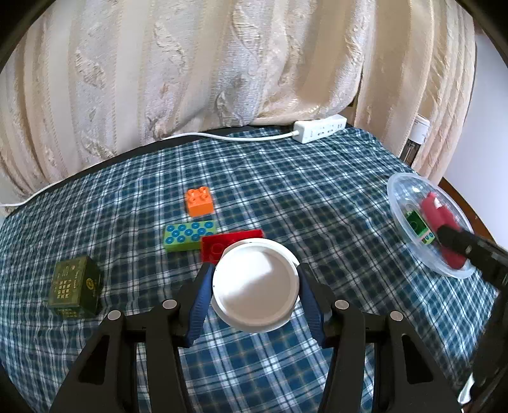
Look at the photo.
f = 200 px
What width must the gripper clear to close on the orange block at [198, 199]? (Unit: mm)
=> About 32mm
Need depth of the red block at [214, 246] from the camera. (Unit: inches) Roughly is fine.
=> About 7in
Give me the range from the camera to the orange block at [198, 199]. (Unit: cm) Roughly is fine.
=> About 24cm
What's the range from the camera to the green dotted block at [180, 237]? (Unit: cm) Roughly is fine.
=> About 20cm
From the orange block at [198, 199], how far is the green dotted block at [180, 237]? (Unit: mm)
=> About 57mm
